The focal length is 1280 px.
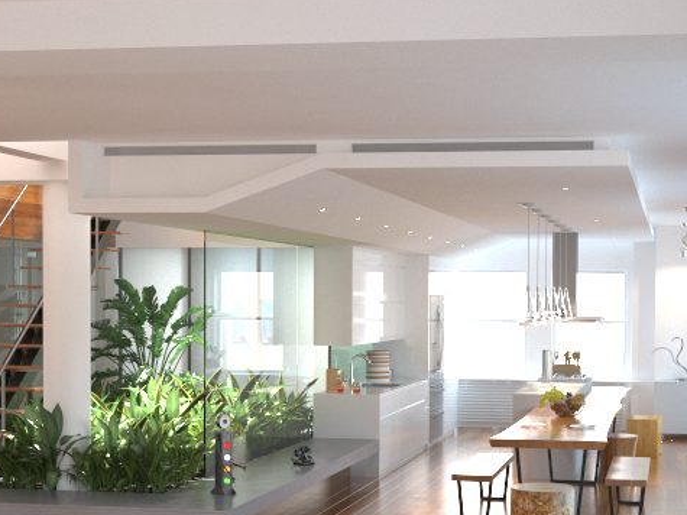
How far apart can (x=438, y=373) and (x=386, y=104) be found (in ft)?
30.8

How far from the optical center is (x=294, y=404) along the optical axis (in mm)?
12123

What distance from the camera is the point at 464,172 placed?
7.85 m

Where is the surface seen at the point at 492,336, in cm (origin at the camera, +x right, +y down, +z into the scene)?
(204, 108, 1747)

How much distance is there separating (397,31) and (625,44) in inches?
30.6

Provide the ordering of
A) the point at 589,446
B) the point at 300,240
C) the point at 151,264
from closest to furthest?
the point at 589,446
the point at 300,240
the point at 151,264

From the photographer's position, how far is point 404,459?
13.7 meters

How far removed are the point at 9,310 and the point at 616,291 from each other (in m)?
8.43

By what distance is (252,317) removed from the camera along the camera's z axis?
1097cm

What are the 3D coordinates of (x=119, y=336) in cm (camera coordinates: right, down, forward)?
(-217, 78, 1272)

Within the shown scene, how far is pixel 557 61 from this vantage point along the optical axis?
4693 millimetres

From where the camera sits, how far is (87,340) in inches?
373

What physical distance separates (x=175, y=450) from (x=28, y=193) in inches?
142

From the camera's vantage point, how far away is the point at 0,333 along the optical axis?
11.8 meters

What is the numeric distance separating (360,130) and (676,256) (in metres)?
9.83

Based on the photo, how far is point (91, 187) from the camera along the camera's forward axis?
8.23m

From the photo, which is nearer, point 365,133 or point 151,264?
point 365,133

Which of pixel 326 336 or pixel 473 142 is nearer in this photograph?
pixel 473 142

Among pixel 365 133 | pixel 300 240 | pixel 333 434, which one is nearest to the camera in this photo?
pixel 365 133

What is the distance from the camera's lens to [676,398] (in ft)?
51.8

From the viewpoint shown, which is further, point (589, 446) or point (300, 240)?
point (300, 240)

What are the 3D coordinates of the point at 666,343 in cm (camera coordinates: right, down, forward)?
(416, 110, 1625)

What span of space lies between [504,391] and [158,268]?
5645 mm
